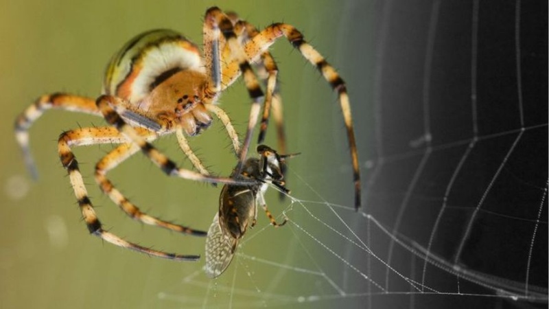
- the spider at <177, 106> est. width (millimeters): 26
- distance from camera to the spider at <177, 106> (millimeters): 85
